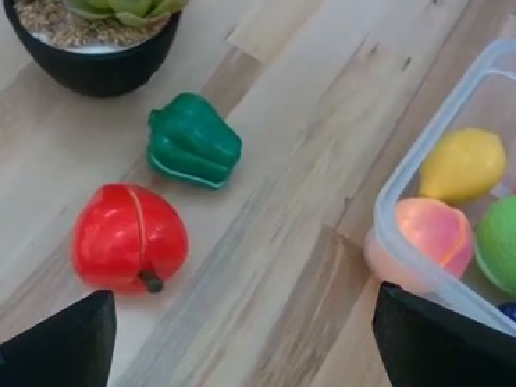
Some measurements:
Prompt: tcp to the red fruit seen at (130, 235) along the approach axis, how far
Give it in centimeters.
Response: Roughly 10.5 centimeters

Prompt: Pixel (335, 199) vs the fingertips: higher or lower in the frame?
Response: Higher

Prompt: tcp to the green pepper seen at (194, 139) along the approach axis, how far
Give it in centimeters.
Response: Roughly 15.6 centimeters

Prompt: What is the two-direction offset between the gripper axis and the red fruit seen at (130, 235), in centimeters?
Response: Left: 4.4 centimeters, down: 2.1 centimeters

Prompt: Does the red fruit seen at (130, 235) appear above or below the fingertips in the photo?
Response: Above

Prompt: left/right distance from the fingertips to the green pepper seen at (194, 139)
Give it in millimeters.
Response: Left: 14 millimeters

